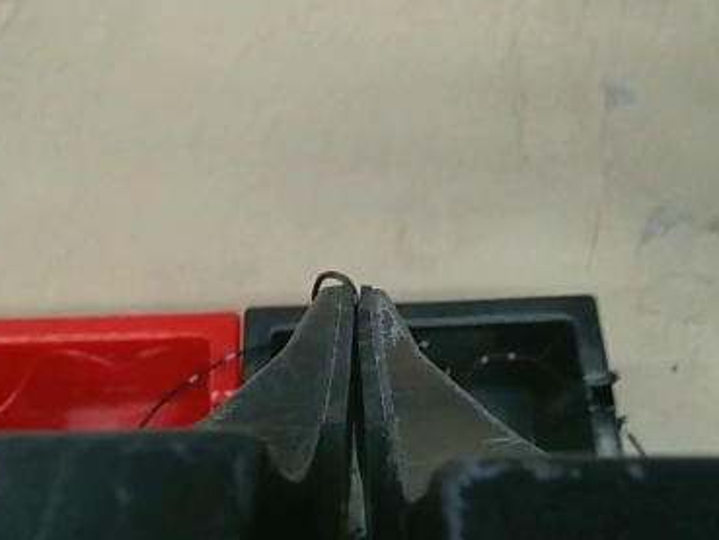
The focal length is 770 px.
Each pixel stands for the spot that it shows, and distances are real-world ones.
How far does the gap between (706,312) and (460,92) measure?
155 millimetres

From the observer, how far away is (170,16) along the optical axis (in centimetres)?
40.1

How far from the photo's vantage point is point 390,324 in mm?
120

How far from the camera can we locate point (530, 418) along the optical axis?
0.278 meters

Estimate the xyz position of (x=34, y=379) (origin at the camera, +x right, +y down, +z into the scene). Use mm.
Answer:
(-112, 37, 268)

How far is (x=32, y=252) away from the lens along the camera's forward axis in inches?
13.89

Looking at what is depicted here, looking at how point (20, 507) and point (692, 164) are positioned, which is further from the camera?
point (692, 164)

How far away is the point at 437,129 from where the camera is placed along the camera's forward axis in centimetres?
37.4

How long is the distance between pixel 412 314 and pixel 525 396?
5.6 cm

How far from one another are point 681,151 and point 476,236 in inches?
4.43

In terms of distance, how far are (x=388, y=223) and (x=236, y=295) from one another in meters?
0.077

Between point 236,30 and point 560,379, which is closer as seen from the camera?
point 560,379

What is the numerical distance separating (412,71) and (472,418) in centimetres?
32.4

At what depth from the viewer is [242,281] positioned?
1.139ft

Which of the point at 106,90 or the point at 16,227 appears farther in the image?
the point at 106,90

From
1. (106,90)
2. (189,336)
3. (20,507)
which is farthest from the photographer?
(106,90)

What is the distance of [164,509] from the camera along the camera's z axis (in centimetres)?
3.3

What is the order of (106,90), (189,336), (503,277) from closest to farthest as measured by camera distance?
1. (189,336)
2. (503,277)
3. (106,90)

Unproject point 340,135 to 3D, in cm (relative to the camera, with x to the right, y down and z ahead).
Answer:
(-0.9, -6.6, 37.4)

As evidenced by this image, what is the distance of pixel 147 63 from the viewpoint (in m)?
0.390

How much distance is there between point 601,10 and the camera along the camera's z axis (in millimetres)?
400

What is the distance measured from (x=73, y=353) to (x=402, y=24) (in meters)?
0.242

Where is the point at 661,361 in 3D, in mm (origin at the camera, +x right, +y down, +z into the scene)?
(130, 39, 332)
